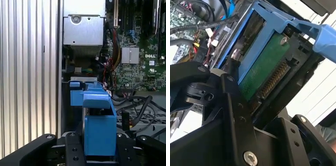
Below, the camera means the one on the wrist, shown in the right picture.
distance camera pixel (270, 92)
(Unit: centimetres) 10.9 centimetres
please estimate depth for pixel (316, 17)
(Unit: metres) 0.184 metres
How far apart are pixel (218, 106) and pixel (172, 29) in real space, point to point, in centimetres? 13.4 centimetres
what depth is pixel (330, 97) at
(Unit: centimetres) 46.8 centimetres
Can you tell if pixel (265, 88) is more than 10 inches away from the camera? no
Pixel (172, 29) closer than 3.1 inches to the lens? no
